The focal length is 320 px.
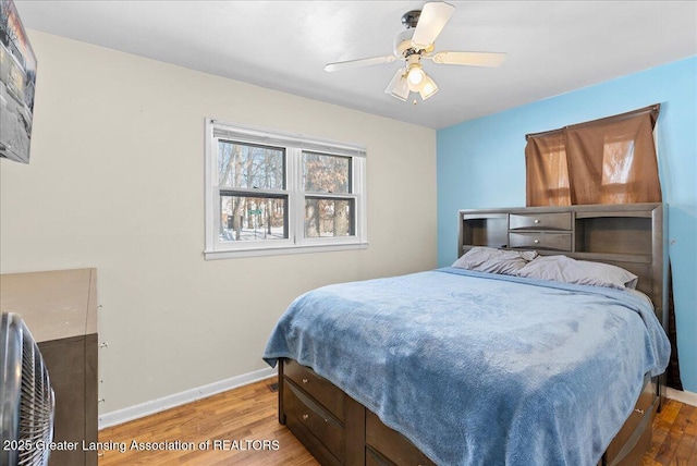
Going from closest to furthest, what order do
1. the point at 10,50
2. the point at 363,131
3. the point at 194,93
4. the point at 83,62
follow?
the point at 10,50 < the point at 83,62 < the point at 194,93 < the point at 363,131

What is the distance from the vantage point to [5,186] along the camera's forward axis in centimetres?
193

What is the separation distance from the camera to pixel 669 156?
249cm

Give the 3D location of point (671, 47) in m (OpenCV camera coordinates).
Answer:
(2.27, -1.30, 2.26)

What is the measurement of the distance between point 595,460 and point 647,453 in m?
1.29

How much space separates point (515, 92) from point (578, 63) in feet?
1.89

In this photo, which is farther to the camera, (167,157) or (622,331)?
(167,157)

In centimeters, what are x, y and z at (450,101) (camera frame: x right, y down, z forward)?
(103, -133, 326)

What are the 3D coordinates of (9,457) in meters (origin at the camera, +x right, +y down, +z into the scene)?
(-0.47, 0.31, 0.45)

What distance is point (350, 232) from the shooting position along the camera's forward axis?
3.62 meters

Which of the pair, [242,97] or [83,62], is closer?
[83,62]

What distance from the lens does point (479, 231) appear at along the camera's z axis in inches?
145

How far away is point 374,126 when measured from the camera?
366 centimetres

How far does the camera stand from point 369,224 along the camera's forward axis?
3619mm

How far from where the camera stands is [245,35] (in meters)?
2.10

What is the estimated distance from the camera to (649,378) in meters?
1.83

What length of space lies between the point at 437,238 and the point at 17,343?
13.5ft

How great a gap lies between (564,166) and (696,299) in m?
1.42

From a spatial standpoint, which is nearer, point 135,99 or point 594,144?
point 135,99

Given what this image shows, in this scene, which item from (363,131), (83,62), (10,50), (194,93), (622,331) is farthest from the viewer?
(363,131)

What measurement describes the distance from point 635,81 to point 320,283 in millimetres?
3237

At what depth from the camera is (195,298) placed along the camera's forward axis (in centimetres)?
258

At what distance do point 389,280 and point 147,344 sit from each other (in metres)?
1.87
